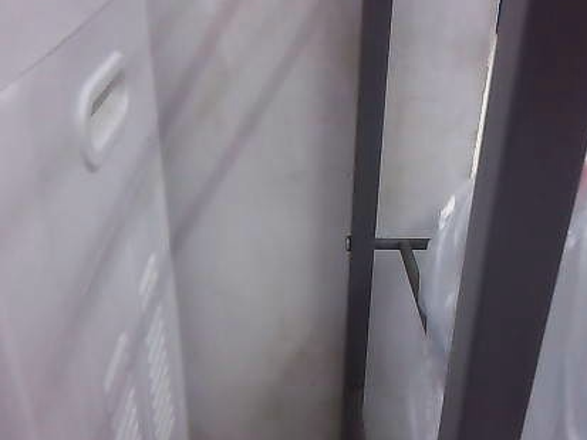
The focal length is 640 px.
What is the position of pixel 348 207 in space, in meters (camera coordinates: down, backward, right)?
(-0.010, -0.535, 0.046)

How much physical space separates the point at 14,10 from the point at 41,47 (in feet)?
0.085

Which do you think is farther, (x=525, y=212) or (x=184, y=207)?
(x=184, y=207)

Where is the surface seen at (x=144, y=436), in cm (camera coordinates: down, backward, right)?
(14.8, -45.4, -10.2)

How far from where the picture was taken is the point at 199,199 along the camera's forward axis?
539 millimetres

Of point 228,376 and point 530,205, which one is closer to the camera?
point 530,205

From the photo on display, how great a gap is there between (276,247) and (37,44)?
0.328 m

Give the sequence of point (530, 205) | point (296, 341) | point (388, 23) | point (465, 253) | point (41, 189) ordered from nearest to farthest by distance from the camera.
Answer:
point (530, 205)
point (465, 253)
point (41, 189)
point (388, 23)
point (296, 341)

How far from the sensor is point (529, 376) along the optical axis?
0.166m

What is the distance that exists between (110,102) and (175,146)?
162 mm

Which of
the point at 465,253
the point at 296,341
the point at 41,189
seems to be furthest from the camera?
the point at 296,341

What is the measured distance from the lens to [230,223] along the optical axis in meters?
0.549

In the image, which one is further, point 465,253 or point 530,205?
point 465,253

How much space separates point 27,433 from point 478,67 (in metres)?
0.377

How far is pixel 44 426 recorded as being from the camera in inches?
10.57

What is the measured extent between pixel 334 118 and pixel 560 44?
376 millimetres

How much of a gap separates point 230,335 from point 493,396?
45.7cm

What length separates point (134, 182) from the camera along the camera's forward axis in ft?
1.362

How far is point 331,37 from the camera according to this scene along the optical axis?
466mm

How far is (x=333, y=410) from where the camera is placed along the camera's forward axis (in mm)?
652

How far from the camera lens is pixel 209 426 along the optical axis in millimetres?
671

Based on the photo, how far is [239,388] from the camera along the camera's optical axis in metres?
0.643

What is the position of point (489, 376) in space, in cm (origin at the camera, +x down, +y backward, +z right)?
(4.1, -16.7, 5.1)
